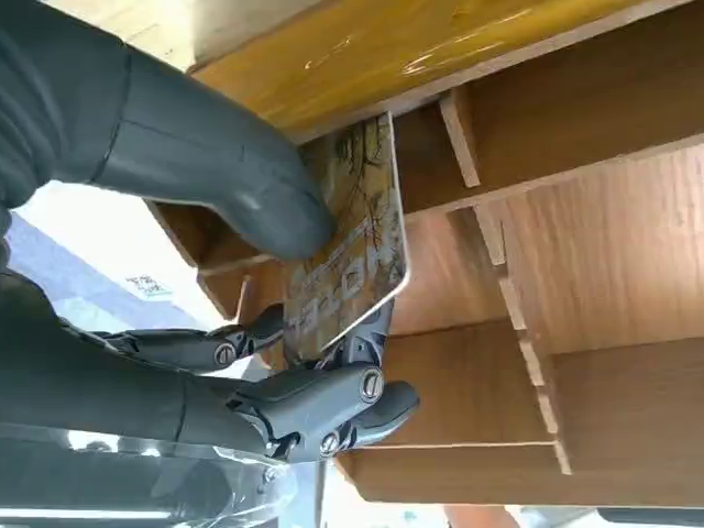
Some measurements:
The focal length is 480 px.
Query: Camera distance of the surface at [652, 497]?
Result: Roughly 0.185 meters from the viewpoint.
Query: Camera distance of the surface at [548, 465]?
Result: Roughly 0.206 meters from the viewpoint.
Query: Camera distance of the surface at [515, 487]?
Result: Roughly 0.207 meters from the viewpoint.
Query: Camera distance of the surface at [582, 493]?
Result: Roughly 0.195 meters from the viewpoint.
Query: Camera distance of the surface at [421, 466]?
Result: Roughly 0.229 meters from the viewpoint.
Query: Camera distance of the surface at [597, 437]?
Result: Roughly 0.205 meters from the viewpoint.
